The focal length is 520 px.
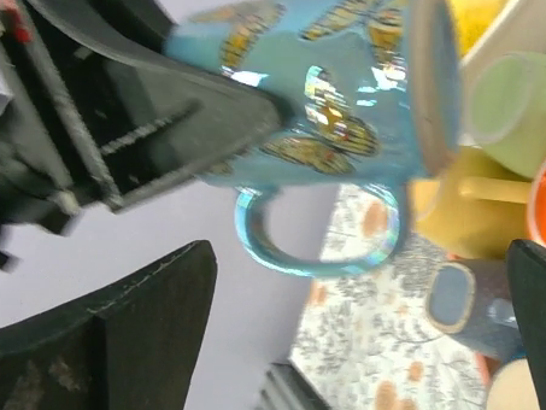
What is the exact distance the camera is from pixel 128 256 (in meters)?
0.759

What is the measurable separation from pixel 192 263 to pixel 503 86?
230mm

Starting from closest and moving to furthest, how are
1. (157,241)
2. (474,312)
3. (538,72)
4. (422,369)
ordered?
(538,72)
(474,312)
(422,369)
(157,241)

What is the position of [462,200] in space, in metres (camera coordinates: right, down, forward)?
(0.120, -0.003, 0.316)

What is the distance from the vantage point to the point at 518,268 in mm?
133

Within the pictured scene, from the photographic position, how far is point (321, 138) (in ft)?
0.631

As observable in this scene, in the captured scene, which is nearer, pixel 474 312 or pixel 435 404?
pixel 474 312

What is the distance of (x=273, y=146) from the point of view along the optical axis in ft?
0.667

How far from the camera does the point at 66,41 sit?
0.707 ft

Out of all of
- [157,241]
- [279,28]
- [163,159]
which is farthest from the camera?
[157,241]

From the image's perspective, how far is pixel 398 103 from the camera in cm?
17.4

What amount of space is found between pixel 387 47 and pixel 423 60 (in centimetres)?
1.3

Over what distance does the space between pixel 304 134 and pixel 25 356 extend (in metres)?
0.134

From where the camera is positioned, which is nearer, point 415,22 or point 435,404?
point 415,22

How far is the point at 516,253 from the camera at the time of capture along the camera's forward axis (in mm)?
134

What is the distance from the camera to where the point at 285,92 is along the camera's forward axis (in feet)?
0.625

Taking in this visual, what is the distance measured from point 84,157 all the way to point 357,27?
0.122 m

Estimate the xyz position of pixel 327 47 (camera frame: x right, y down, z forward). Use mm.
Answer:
(19, -55, 180)

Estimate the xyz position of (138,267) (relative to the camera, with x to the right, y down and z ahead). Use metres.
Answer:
(-0.181, 0.085, 0.763)

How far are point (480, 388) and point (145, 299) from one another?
367 millimetres

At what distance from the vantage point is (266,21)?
0.651ft

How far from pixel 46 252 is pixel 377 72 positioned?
659 millimetres

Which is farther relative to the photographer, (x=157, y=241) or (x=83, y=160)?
(x=157, y=241)
